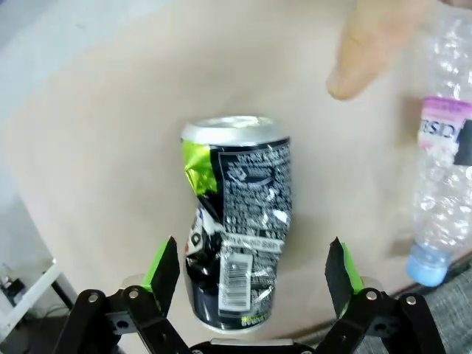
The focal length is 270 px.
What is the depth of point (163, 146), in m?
0.155
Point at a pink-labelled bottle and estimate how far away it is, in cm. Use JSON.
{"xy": [442, 185], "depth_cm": 12.1}
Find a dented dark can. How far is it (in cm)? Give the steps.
Pixel: (237, 243)
Edges: (192, 225), (291, 222)
Size in the image = sqrt((291 - 192)**2 + (225 - 222)**2) = 99 px
True size ~ 4.9 cm
Distance = focal length * true size / size in the image = 270 * 4.9 / 99 = 13.4 cm
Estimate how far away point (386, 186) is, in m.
0.159
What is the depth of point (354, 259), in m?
0.175
